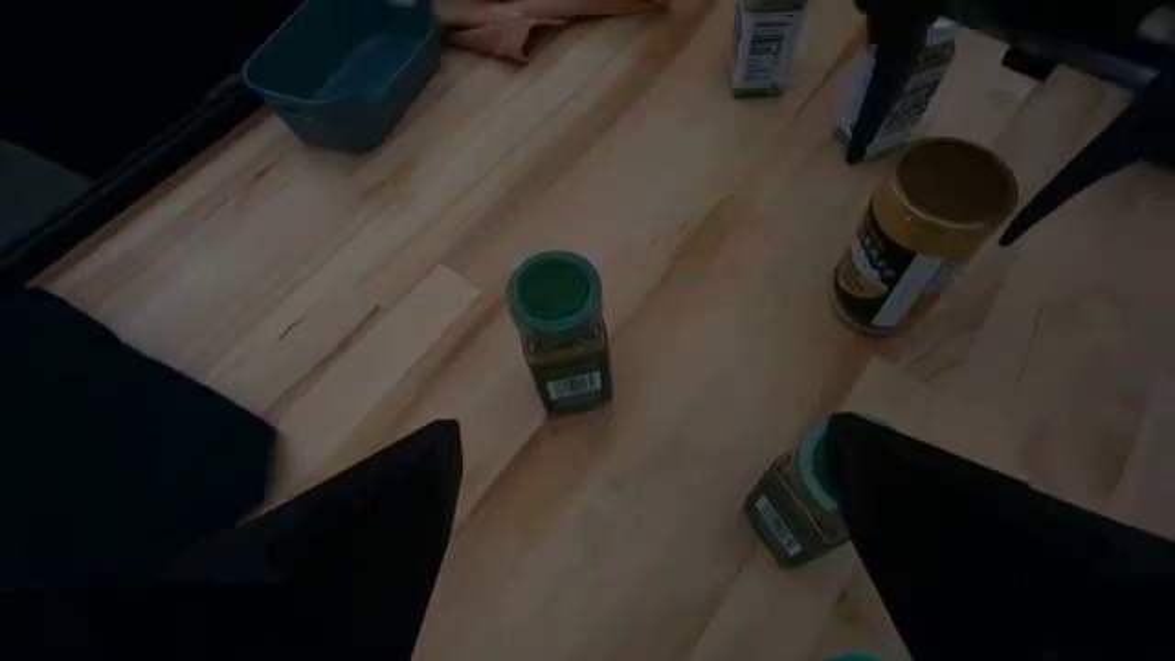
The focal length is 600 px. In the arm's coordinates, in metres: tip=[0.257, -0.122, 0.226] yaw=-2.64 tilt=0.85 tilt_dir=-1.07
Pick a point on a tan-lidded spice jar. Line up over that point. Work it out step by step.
Tan-lidded spice jar: at (944, 195)
Where the gripper would land: (613, 585)
Error right in the image ≈ 0.160 m
Error up in the image ≈ 0.160 m
Image right, in the arm's axes = (cos(yaw), sin(yaw)) = (cos(-2.64), sin(-2.64)) = (-0.877, -0.481)
Image up, in the arm's axes = (-sin(yaw), cos(yaw)) = (0.481, -0.877)
Move = error right * image right + error up * image up = 0.160 * (-0.877, -0.481) + 0.160 * (0.481, -0.877) = (-0.063, -0.217) m
Target = tip + move = (0.257, -0.122) + (-0.063, -0.217) = (0.194, -0.339) m
Length of the move = sqrt((-0.063)^2 + (-0.217)^2) = 0.226 m
Lined up before the move (within 0.02 m)? 0.226 >= 0.02, so no
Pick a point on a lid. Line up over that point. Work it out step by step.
Lid: at (553, 291)
Where the gripper would land: (613, 585)
Error right in the image ≈ -0.029 m
Error up in the image ≈ 0.118 m
Image right, in the arm's axes = (cos(yaw), sin(yaw)) = (cos(-2.64), sin(-2.64)) = (-0.877, -0.481)
Image up, in the arm's axes = (-sin(yaw), cos(yaw)) = (0.481, -0.877)
Move = error right * image right + error up * image up = -0.029 * (-0.877, -0.481) + 0.118 * (0.481, -0.877) = (0.082, -0.090) m
Target = tip + move = (0.257, -0.122) + (0.082, -0.090) = (0.339, -0.212) m
Length of the move = sqrt(0.082^2 + (-0.090)^2) = 0.122 m
Lined up before the move (within 0.02 m)? 0.122 >= 0.02, so no
